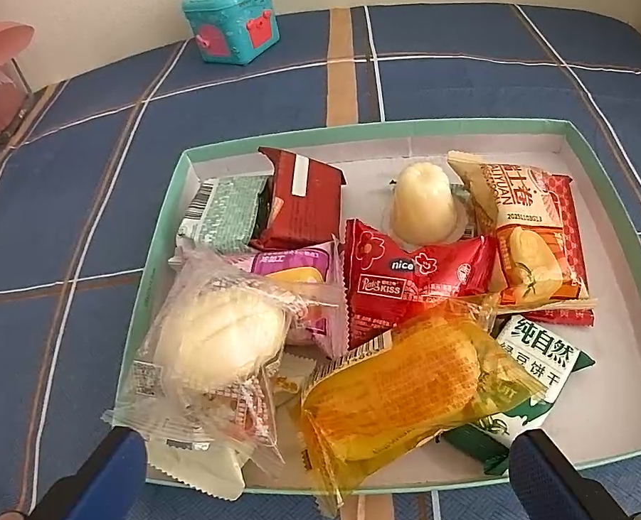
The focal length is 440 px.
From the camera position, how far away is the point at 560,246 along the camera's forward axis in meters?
0.19

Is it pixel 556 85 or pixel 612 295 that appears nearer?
pixel 612 295

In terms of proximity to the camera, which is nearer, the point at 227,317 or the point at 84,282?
the point at 227,317

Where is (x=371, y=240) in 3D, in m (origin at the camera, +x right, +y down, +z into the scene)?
(0.024, -0.010, 0.211)

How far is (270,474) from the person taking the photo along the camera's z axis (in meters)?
0.18

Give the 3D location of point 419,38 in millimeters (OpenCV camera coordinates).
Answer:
(103, -239, 415)

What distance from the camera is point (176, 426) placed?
0.522ft

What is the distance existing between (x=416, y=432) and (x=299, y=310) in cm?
6.9

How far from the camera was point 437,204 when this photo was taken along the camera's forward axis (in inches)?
8.30

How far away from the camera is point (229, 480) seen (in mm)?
164

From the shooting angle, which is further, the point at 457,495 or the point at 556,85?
the point at 556,85

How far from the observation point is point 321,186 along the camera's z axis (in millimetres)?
258

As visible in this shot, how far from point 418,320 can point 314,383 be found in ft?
0.16

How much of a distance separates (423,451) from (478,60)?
1.174 feet

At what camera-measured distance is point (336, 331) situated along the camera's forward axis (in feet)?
0.69

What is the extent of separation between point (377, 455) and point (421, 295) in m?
0.07

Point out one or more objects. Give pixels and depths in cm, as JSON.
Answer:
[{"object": "green-and-white packet", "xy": [544, 359], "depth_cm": 17.9}, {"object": "jelly cup", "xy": [423, 199], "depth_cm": 21.1}, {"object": "orange packet", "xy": [405, 391], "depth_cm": 15.1}, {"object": "red packet", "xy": [409, 278], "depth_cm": 19.2}, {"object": "shallow teal-rimmed white tray", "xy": [629, 235], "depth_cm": 21.2}]

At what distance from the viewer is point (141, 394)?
6.31 inches
